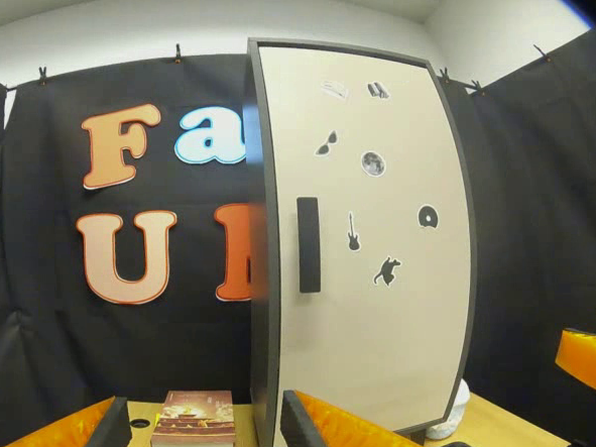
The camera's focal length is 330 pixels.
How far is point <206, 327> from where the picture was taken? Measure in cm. About 89.9 cm from the camera.
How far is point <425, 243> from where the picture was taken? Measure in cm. About 52.5 cm from the camera.
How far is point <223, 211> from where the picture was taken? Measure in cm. About 95.2 cm from the camera.
